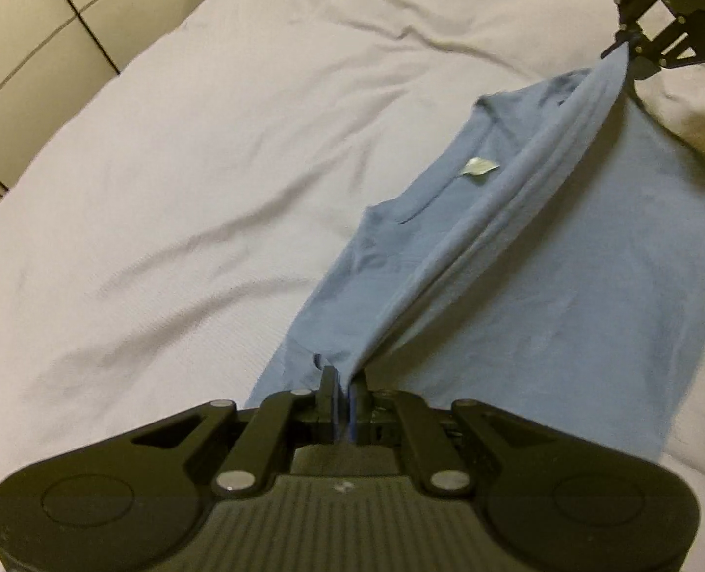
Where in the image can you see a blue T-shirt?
(562,288)

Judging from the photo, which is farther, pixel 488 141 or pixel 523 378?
pixel 488 141

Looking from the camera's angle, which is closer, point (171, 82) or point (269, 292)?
point (269, 292)

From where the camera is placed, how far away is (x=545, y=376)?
20.8 cm

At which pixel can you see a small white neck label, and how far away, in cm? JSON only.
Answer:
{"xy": [479, 165], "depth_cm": 29.3}

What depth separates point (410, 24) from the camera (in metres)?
0.410

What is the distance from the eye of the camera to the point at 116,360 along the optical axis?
278 millimetres

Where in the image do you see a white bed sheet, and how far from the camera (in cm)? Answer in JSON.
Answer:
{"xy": [178, 170], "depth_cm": 37.8}

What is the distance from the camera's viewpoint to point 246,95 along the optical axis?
0.423m

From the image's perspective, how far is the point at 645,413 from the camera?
0.177 metres

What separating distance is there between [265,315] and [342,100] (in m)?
0.256

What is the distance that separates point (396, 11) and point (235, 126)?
0.287m

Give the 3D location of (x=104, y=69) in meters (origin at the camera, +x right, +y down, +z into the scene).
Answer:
(-1.085, -0.970, 1.142)

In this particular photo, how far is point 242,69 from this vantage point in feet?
1.513

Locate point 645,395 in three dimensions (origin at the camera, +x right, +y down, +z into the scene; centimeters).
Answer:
(19.7, 7.2, 18.1)

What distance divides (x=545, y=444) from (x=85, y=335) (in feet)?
1.247

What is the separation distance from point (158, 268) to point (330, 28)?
43.1 cm

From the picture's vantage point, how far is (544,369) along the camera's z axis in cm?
21.0

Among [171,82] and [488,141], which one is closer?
[488,141]

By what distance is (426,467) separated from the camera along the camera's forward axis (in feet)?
0.208
